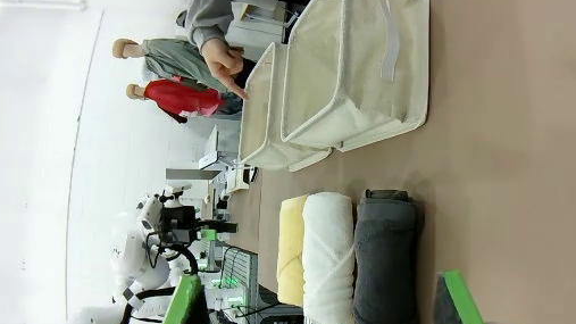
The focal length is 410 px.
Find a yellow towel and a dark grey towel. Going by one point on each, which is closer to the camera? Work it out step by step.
Yellow towel: at (290, 281), depth ≈ 80.4 cm
Dark grey towel: at (389, 218), depth ≈ 48.5 cm
Compare the depths: 48.5 < 80.4
Closer: dark grey towel
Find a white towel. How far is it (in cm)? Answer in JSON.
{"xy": [328, 250], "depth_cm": 64.1}
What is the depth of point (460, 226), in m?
0.45
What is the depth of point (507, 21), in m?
0.40
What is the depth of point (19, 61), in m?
4.49
